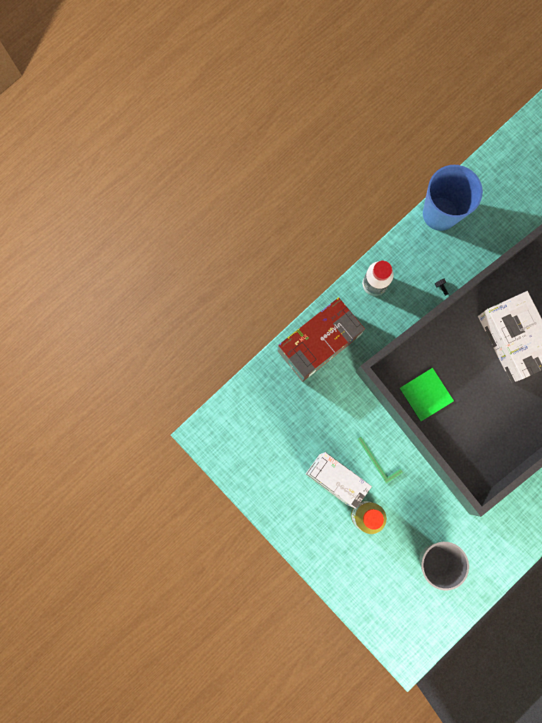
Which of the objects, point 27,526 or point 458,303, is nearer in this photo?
point 458,303

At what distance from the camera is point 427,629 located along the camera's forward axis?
1287 mm

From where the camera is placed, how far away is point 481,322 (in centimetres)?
134.9

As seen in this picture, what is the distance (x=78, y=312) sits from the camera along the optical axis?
7.348 ft

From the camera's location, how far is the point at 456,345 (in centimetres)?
134.8

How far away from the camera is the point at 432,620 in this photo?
4.230 ft

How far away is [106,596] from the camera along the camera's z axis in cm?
213.3

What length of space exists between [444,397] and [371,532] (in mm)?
266

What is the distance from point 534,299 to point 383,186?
1.021m

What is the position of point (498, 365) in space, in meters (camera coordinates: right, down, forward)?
(0.384, 0.007, 1.343)

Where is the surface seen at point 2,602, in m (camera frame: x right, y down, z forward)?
(-0.719, 0.645, 2.131)

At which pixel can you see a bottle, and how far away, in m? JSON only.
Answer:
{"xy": [377, 278], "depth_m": 1.275}

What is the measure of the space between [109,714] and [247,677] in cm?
37.3

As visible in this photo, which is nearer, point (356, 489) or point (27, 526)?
point (356, 489)

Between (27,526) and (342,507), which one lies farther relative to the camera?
(27,526)

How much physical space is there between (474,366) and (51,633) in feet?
4.612

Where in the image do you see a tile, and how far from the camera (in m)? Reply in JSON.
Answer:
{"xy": [426, 395], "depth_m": 1.333}

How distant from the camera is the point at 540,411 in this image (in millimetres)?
1333

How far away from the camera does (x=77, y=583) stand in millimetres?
2138
